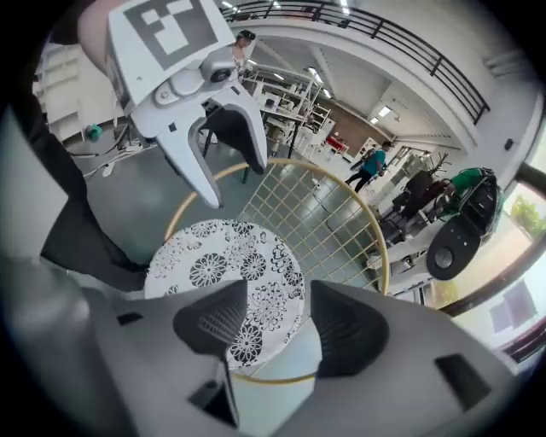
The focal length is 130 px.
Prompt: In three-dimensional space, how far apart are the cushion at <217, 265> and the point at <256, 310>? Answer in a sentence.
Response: The distance of the cushion at <217, 265> from the point at <256, 310> is about 0.181 m.

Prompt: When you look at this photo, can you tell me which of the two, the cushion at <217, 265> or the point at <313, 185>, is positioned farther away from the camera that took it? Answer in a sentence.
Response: Comparing the point at <313, 185> and the cushion at <217, 265>, the more distant object is the point at <313, 185>.

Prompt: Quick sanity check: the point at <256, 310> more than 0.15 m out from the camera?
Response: Yes

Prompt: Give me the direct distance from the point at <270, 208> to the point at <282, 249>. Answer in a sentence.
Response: The distance separating the point at <270, 208> and the point at <282, 249> is roughly 0.866 m.

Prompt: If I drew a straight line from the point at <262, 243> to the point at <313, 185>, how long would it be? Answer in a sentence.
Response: The point at <262, 243> and the point at <313, 185> sit about 1.754 m from each other.

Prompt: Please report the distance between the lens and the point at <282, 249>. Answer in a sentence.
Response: The point at <282, 249> appears at a camera distance of 0.395 m.

